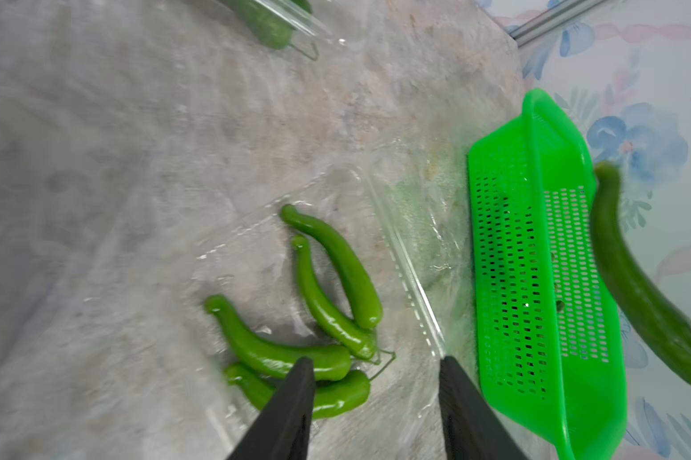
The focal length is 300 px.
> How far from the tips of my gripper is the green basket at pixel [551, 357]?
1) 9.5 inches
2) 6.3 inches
1)
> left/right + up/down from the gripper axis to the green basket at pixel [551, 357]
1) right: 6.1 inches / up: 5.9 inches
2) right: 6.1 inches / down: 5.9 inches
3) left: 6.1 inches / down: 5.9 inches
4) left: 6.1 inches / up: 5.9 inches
2)
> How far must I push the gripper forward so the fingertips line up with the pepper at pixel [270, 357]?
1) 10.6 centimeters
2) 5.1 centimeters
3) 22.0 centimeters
2)
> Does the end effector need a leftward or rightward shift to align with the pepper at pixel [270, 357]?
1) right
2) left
2)
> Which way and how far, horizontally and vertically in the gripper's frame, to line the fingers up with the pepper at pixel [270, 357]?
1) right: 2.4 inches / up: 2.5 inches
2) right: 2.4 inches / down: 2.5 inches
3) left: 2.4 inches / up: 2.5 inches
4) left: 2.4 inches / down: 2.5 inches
4)
